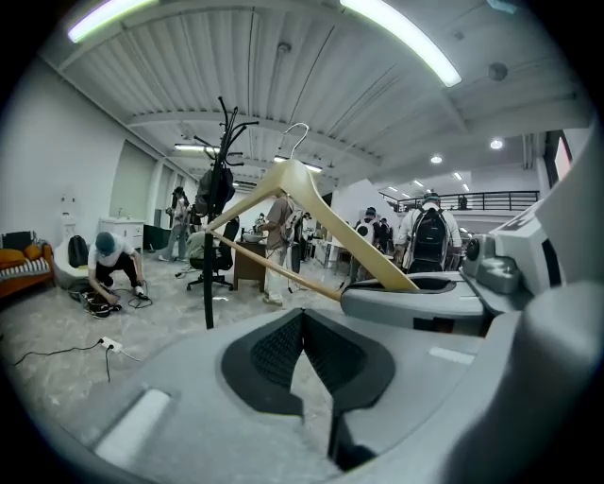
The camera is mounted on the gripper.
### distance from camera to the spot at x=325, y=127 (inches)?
It's roughly 85.5 in from the lens.

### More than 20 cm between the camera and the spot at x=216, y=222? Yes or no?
Yes

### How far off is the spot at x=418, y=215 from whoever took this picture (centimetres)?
Maybe 115.4 cm.

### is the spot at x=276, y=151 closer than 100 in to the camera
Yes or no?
No

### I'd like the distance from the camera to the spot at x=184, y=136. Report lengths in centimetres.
Estimated at 223.4 cm.

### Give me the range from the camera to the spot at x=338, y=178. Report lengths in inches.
174.1 in or so.

